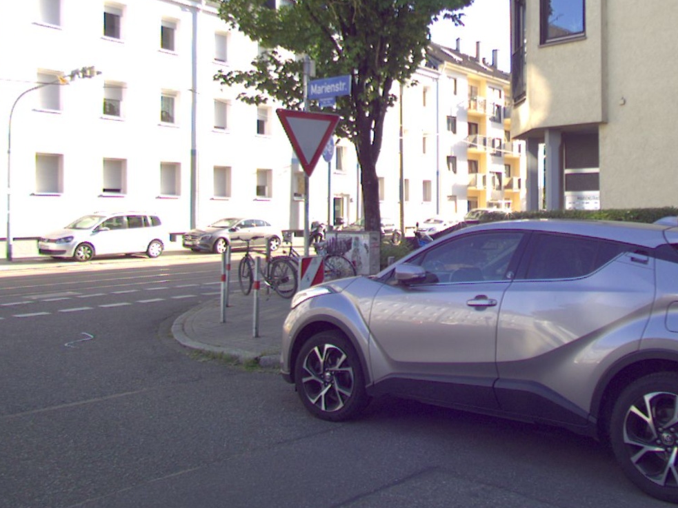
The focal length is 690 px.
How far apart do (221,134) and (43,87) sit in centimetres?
789

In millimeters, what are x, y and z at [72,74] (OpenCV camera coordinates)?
(-10002, -6753, 27699)

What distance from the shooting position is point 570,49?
37.7 feet

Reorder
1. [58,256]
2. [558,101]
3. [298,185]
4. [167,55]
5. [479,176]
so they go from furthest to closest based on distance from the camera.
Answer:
[479,176]
[298,185]
[167,55]
[58,256]
[558,101]

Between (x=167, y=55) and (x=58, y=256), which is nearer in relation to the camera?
(x=58, y=256)

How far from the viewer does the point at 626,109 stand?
35.9ft

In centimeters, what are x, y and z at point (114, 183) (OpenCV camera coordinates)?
(-896, -286, 2965)

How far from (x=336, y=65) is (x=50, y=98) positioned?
58.0 feet

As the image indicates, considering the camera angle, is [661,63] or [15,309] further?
[15,309]

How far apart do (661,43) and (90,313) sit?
400 inches

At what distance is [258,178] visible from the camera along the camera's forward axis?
35.1m

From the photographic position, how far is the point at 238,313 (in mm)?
11236

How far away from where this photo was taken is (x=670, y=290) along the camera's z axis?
3658 millimetres

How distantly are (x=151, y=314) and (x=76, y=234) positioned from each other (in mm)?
14015

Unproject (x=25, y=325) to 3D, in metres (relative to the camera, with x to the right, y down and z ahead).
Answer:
(-4.37, 0.95, 10.74)

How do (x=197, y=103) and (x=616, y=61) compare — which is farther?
(x=197, y=103)

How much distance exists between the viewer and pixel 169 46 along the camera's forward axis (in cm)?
3302

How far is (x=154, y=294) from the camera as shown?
1439cm

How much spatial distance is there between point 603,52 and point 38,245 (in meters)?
19.9

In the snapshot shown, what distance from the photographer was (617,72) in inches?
435

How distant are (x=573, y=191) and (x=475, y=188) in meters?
34.7

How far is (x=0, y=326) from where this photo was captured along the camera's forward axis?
10628 mm

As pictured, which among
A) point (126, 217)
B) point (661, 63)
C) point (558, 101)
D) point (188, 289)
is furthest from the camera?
point (126, 217)
